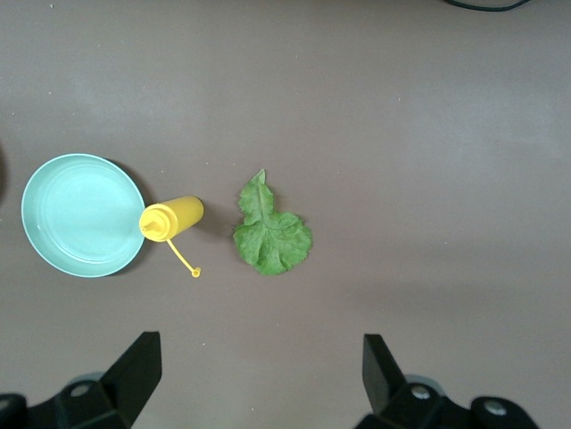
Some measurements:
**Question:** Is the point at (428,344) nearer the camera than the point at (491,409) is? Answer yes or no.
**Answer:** no

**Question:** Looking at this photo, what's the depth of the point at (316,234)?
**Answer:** 56.8 cm

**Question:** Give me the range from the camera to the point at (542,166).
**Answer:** 54.5 cm

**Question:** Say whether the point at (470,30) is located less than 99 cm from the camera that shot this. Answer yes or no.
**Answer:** yes

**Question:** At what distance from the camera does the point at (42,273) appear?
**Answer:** 58.4 cm

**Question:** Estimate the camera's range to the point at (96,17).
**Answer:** 51.8 cm

